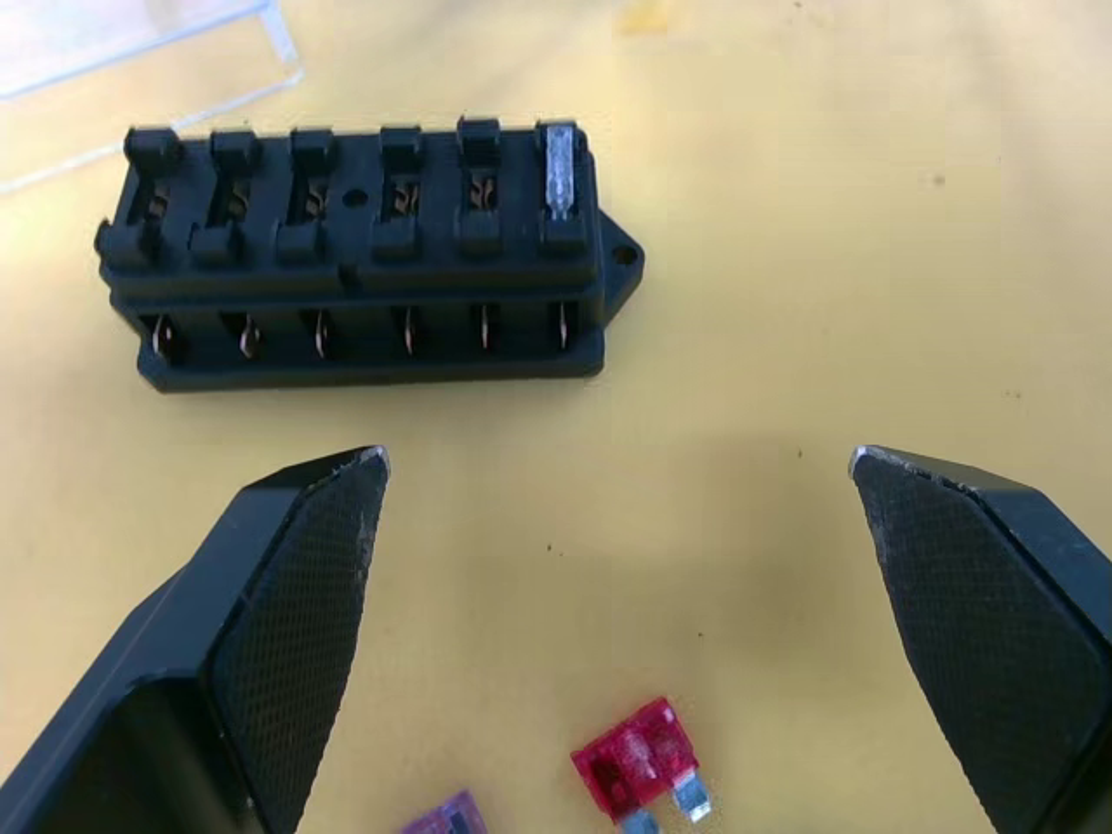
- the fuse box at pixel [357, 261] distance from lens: 11.7 cm.
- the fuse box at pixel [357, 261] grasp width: 4.7 cm.
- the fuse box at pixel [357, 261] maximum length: 9.8 cm.
